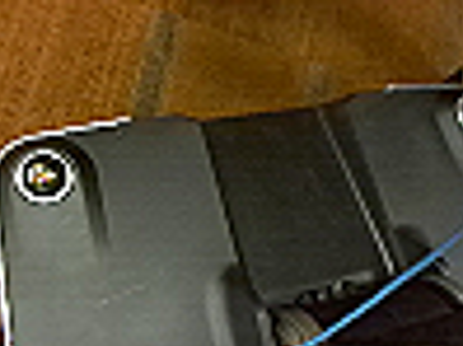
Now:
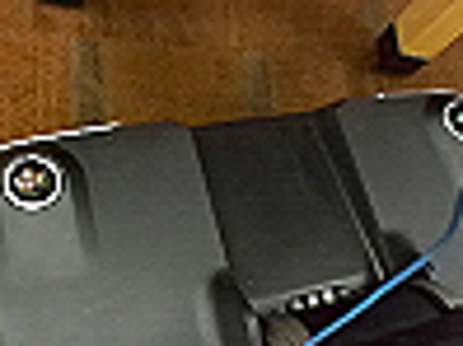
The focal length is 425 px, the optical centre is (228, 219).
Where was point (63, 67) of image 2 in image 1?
[138, 36]
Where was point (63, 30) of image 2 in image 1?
[146, 2]
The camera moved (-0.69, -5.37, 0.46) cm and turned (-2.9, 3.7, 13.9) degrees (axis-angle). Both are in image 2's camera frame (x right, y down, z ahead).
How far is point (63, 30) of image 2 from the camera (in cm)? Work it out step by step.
Match in image 1: (146, 2)
Lens distortion: small
Corrected for the turn = (146, 2) rotated by (2.9, -3.7, -13.9) degrees = (60, 1)
Disparity in y = 1 - 30 = -29 px
Pixels from centre = 1 - 219 = -218 px
Depth = (focal length × move down - pixels from centre × move ahead) / disparity = (425 × (-5.37) - (-218) × 0.46) / (-29) = (-2282.25 - (-100.28)) / (-29) = -2181.97 / (-29) = 75.2 cm
